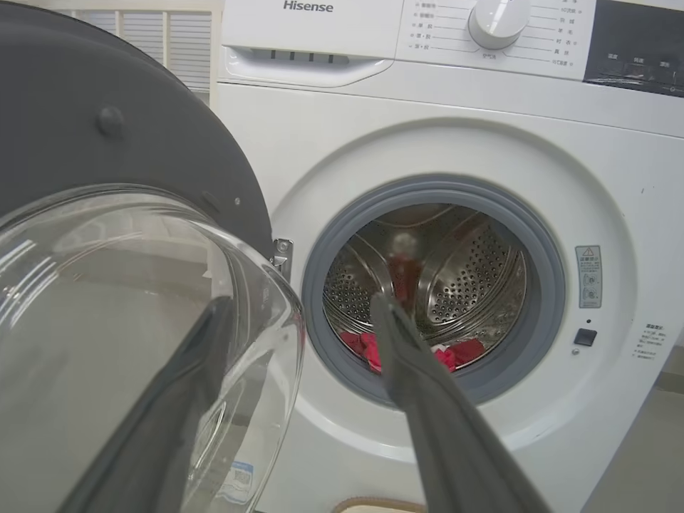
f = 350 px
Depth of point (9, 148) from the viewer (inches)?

5.3 in

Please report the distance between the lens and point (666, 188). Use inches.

16.0 in

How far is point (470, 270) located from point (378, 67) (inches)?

21.2 in

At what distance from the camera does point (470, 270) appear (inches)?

32.0 in

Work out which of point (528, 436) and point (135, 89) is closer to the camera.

point (135, 89)

